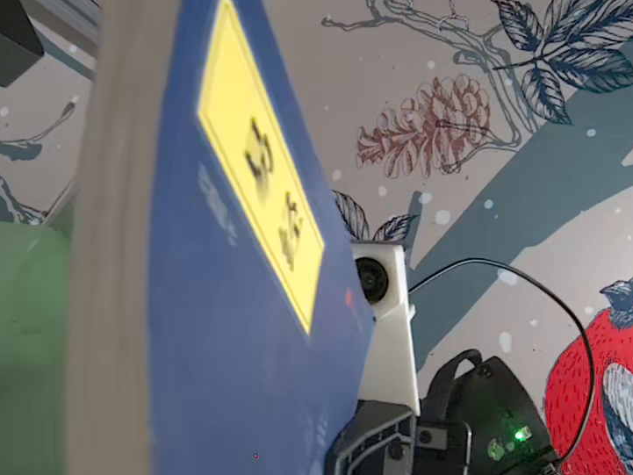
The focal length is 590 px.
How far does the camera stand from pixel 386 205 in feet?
2.59

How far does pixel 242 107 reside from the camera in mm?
128

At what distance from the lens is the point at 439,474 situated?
263 mm

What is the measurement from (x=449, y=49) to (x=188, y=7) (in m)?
0.73

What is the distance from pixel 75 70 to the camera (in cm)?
72.8

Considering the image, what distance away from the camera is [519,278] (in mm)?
752

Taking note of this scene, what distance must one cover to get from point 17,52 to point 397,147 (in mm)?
492

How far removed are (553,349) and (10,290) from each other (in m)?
0.62

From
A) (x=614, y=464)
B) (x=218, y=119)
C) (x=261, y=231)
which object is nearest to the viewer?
(x=218, y=119)

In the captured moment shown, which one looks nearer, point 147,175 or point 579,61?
point 147,175

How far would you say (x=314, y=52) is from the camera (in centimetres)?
83.1

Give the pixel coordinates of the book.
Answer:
(225, 396)

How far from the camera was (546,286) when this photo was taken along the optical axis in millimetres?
744

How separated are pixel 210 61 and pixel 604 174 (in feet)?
2.36

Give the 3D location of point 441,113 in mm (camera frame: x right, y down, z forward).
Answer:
(150, -140, 784)

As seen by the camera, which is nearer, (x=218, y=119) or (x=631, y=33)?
(x=218, y=119)

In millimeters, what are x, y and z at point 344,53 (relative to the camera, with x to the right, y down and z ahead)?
(31, -221, 820)

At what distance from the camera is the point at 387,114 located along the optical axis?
31.48 inches
